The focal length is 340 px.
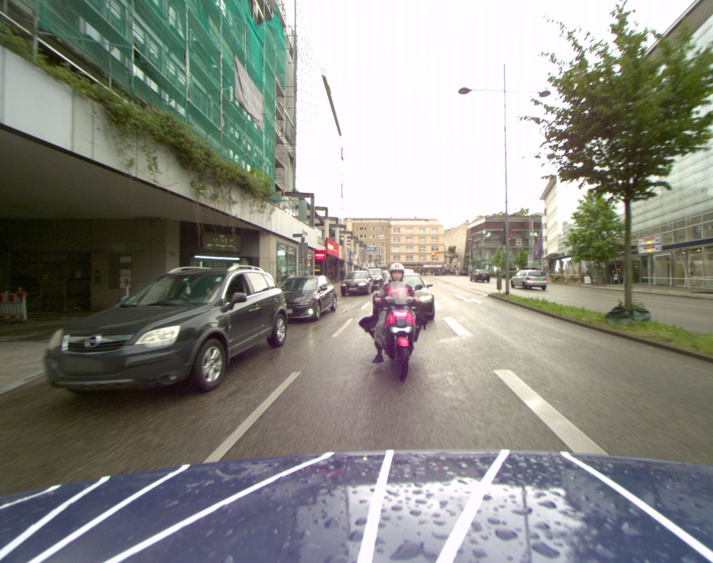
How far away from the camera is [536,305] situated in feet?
39.7

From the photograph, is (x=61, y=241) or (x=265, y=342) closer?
(x=265, y=342)

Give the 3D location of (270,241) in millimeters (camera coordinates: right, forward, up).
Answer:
(-4816, 20190, 2317)

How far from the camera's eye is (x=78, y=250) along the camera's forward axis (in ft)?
56.6

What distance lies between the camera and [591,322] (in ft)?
27.3

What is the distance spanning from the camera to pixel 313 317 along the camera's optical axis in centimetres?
1061

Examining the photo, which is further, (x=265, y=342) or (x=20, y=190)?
(x=20, y=190)

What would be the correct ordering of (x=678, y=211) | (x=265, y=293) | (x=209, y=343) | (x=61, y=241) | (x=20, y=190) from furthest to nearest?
(x=678, y=211) → (x=61, y=241) → (x=20, y=190) → (x=265, y=293) → (x=209, y=343)

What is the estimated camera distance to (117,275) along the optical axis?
1707 centimetres

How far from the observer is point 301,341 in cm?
859

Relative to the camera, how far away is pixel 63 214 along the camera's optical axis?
16.0m

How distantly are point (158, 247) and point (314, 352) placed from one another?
510 inches

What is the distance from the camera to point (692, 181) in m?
27.0

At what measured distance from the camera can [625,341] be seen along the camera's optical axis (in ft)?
20.7

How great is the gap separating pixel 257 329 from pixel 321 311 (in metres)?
5.32

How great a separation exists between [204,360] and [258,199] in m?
13.6

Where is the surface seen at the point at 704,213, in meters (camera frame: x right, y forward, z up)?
(30.91, 27.16, 6.03)

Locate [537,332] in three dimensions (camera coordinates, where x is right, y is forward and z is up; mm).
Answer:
(4636, 8243, -1295)

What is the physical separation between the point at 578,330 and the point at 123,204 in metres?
16.1

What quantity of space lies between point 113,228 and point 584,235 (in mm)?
34246

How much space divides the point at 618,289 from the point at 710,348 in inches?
942

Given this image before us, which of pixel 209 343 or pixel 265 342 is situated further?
pixel 265 342

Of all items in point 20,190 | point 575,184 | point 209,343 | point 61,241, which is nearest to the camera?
point 209,343
